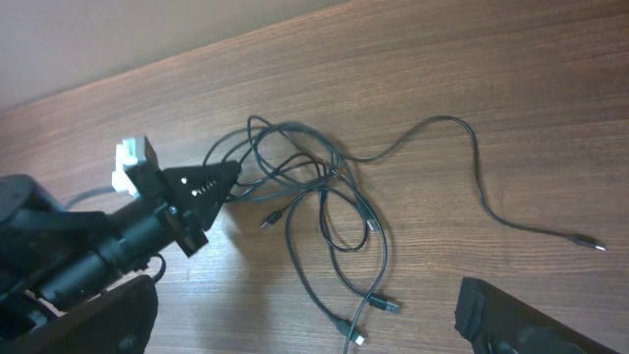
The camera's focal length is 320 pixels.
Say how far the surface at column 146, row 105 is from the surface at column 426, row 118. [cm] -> around 46.3cm
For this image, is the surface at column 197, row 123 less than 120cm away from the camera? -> yes
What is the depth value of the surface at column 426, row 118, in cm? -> around 37.4cm
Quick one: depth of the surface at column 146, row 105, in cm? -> around 55.5cm
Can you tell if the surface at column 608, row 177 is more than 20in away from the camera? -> no
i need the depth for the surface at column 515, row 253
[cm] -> around 30.4cm
